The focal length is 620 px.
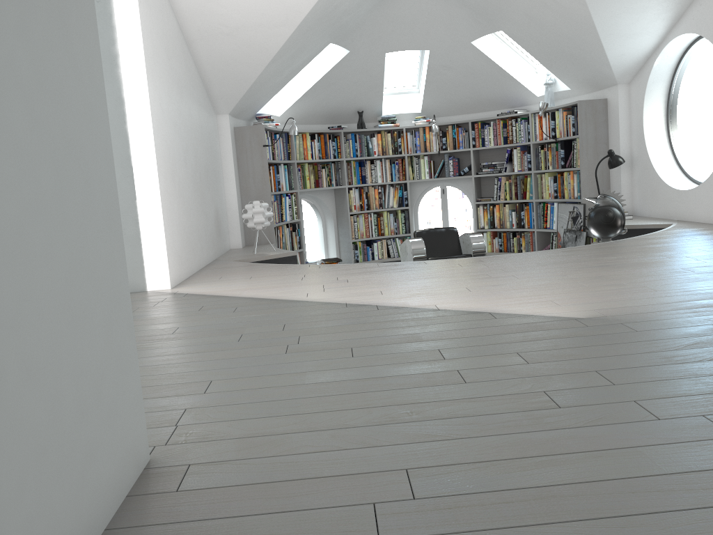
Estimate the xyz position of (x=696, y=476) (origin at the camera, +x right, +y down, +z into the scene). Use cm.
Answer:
(68, 46, 124)

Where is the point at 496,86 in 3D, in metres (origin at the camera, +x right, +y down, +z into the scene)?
(1.87, -2.18, 8.27)

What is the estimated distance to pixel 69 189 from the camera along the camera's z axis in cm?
120

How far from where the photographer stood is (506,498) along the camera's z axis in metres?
1.22

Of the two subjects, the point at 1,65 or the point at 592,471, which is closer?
the point at 1,65

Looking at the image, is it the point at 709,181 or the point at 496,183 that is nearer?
the point at 709,181

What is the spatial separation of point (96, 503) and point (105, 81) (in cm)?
355

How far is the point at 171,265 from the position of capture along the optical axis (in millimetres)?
4373

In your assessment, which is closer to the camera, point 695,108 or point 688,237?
point 688,237

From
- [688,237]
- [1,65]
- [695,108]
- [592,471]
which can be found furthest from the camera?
[695,108]

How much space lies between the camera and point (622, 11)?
565 centimetres

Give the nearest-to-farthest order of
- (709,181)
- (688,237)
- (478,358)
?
(478,358) < (688,237) < (709,181)

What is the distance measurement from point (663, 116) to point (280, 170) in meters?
4.43

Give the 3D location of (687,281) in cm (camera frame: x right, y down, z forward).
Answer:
(169, 17, 315)

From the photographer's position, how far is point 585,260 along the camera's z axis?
4.08 meters

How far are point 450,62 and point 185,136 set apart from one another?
4.20 metres

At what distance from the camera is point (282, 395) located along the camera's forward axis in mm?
1927

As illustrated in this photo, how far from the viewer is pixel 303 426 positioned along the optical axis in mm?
1663

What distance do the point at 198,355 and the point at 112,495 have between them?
47.7 inches

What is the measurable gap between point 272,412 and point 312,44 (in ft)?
17.7

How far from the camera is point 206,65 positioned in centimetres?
586

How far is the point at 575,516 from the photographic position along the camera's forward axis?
3.73ft

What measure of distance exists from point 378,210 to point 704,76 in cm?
2636
